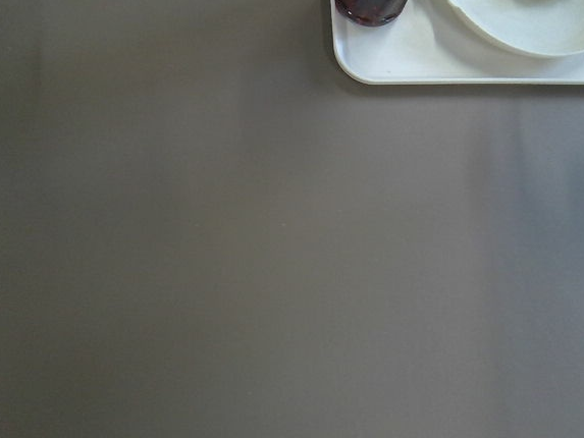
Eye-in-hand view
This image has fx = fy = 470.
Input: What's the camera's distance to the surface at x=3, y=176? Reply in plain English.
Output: The surface at x=3, y=176 is at a depth of 37.3 centimetres.
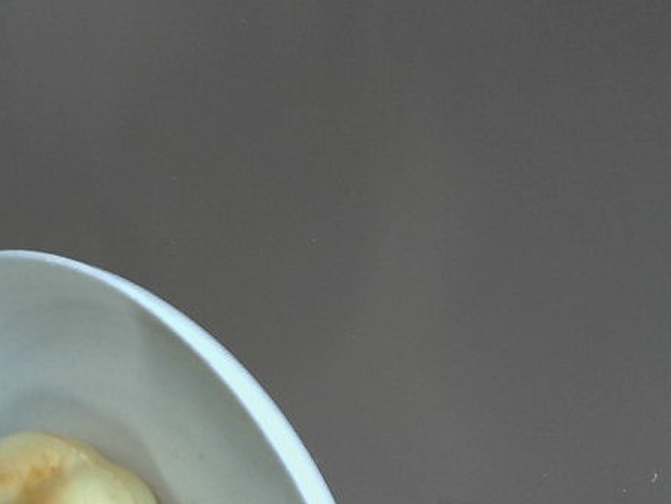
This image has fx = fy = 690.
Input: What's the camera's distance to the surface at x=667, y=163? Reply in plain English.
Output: The surface at x=667, y=163 is at a depth of 35.1 centimetres.
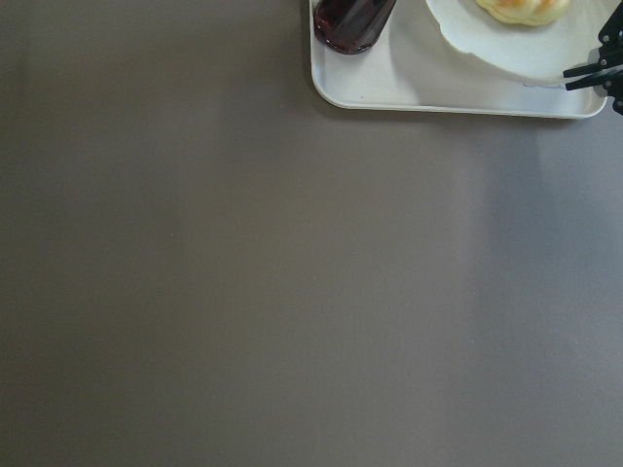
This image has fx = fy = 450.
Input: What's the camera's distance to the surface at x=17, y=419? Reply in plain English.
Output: The surface at x=17, y=419 is at a depth of 33.4 centimetres.
